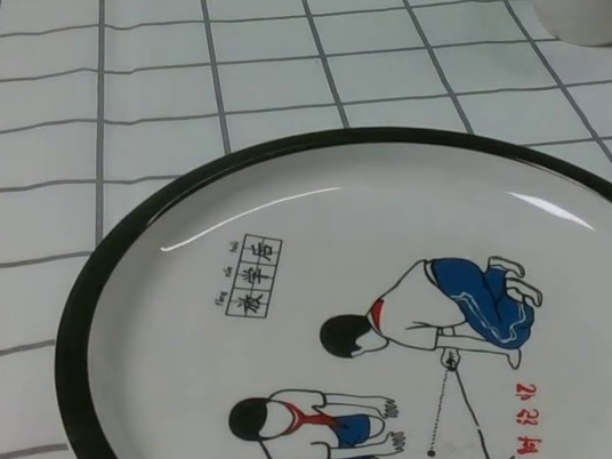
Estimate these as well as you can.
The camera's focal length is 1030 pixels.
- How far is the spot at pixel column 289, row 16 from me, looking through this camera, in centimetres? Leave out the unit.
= 47.4
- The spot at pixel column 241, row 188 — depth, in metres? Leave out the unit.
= 0.343
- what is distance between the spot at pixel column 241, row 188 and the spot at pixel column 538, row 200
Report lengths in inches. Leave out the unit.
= 3.9
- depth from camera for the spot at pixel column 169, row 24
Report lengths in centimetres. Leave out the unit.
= 46.5
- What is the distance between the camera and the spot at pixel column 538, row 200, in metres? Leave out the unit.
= 0.340
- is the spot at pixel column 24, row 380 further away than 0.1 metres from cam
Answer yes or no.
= yes
